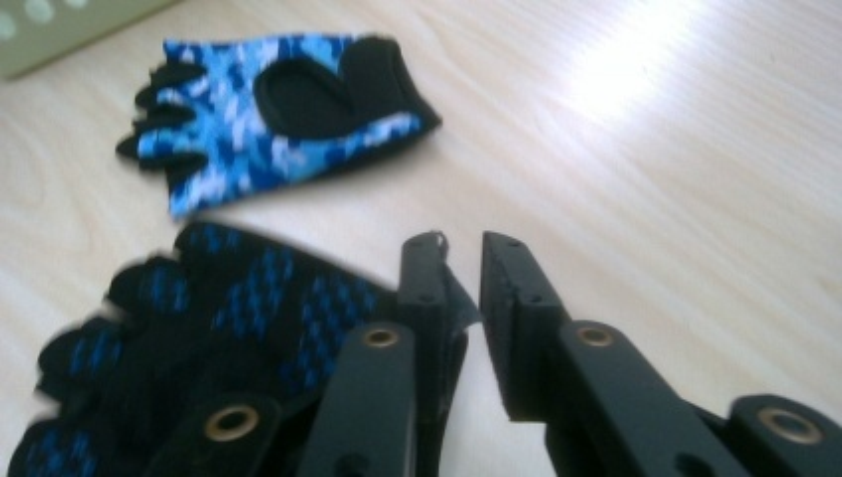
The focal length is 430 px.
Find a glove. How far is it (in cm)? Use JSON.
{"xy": [271, 108], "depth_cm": 18.0}
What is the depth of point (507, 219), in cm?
18.3
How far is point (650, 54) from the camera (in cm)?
25.1
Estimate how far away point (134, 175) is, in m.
0.170
